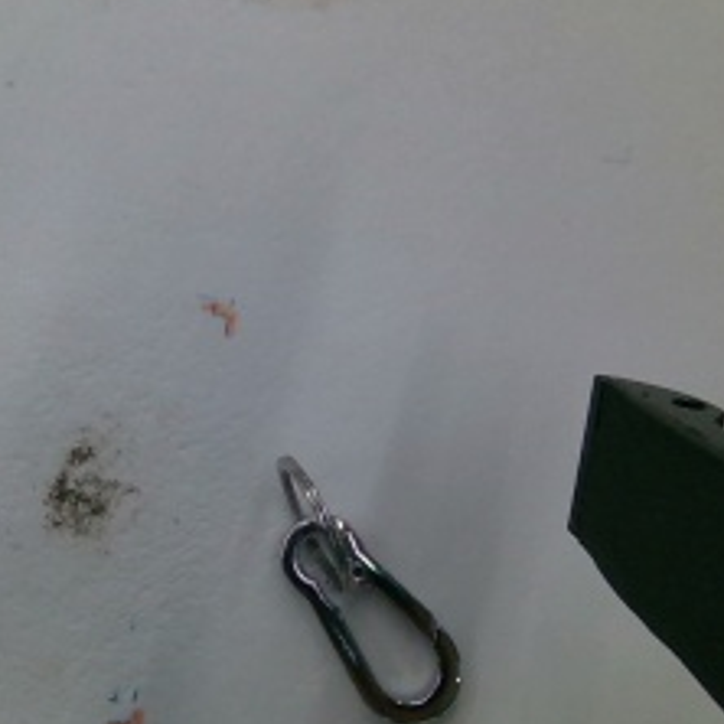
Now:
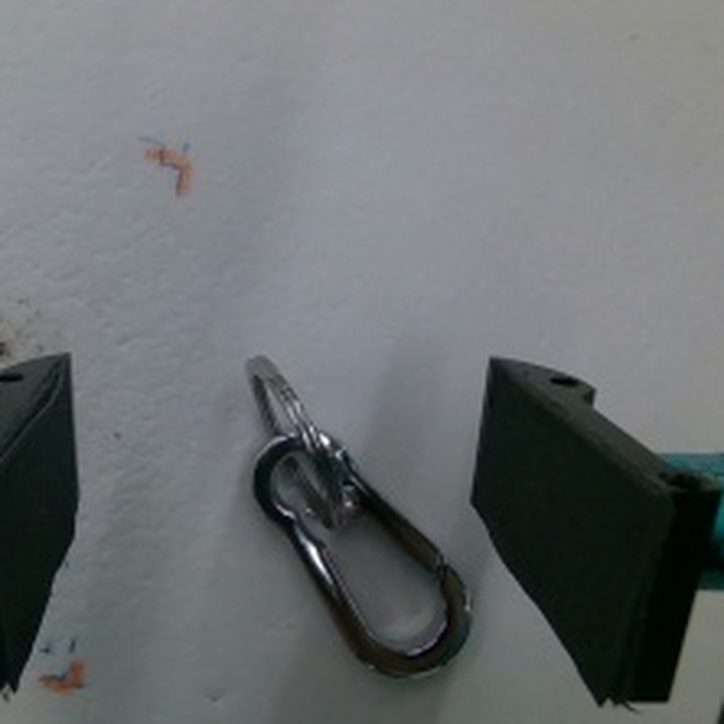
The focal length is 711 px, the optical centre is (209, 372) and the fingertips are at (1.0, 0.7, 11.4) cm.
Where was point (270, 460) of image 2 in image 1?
[295, 540]
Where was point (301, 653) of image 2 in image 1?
[324, 706]
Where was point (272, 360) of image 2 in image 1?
[295, 457]
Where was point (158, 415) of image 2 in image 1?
[208, 505]
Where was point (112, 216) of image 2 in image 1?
[176, 352]
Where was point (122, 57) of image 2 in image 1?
[186, 237]
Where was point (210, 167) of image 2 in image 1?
[251, 316]
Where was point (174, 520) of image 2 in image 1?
[220, 590]
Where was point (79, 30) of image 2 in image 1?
[156, 219]
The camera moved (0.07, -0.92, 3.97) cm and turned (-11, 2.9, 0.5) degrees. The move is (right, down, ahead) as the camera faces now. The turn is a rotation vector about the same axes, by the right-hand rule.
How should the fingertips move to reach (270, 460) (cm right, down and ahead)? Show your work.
Match in image 1: (295, 540)
Lens distortion: small
Corrected for the turn = (295, 540) rotated by (11, -2.9, -0.5) degrees = (258, 399)
Shift in y = 399 - 460 = -61 px
Pixels from centre = 399 - 372 = 27 px
Depth = (focal length × move down - pixels from centre × move ahead) / shift = (711 × (-0.92) - 27 × 3.97) / (-61) = (-654.12 - 107.19) / (-61) = -761.31 / (-61) = 12.5 cm
Right of the camera = (x - centre x) × depth / focal length = (270 - 209) × 12.5 / 711 = 1.1 cm
Down from the camera = (y - centre y) × depth / focal length = (460 - 372) × 12.5 / 711 = 1.5 cm
Offset = (right, down, depth) - fingertips = (1.1, 1.5, 12.5) - (1.0, 0.7, 11.4) = (0.1, 0.8, 1.1) cm
Would the fingertips close on that exact spot? maybe
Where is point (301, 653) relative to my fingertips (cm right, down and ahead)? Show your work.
Match in image 1: (324, 706)
Lens distortion: small
Corrected for the turn = (324, 706) rotated by (11, -2.9, -0.5) degrees = (283, 549)
Shift in y = 549 - 653 = -104 px
Pixels from centre = 549 - 372 = 177 px
Depth = (focal length × move down - pixels from centre × move ahead) / shift = (711 × (-0.92) - 177 × 3.97) / (-104) = (-654.12 - 702.69) / (-104) = -1356.81 / (-104) = 13.0 cm
Right of the camera = (x - centre x) × depth / focal length = (301 - 209) × 13.0 / 711 = 1.7 cm
Down from the camera = (y - centre y) × depth / focal length = (653 - 372) × 13.0 / 711 = 5.1 cm
Offset = (right, down, depth) - fingertips = (1.7, 5.1, 13.0) - (1.0, 0.7, 11.4) = (0.7, 4.4, 1.6) cm
Would the fingertips close on that exact spot? no
